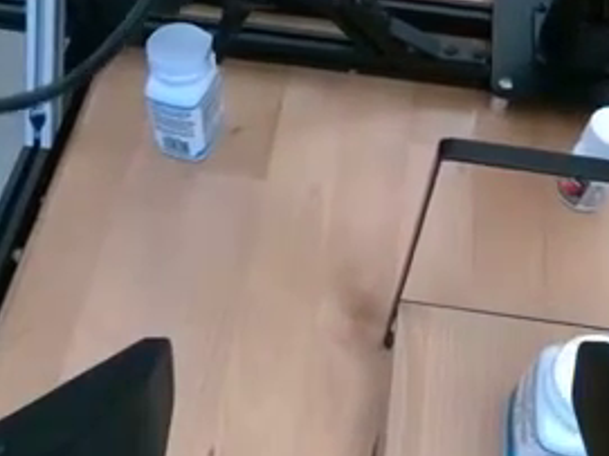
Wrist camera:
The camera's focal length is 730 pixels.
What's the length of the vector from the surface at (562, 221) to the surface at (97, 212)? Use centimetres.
About 31.2 cm
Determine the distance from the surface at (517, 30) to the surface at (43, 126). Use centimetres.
About 35.0 cm
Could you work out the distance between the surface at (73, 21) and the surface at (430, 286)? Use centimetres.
About 31.8 cm
